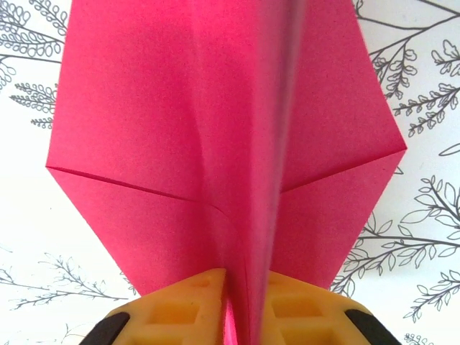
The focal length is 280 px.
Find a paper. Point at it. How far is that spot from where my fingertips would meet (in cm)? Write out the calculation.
Where the fingertips would meet: pixel (235, 279), depth ≈ 9.3 cm
Paper: pixel (181, 120), depth ≈ 7.7 cm
Forward = object depth − fingertip depth = 7.7 − 9.3 = -1.6 cm
Right of the fingertips ≈ -1.5 cm
Down from the fingertips ≈ -5.0 cm
Total distance = √(forward² + right² + down²) = √((-1.6)² + (-1.5)² + (-5.0)²) = 5.5 cm
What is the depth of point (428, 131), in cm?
8.0
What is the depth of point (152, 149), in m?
0.079
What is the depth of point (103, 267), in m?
0.091
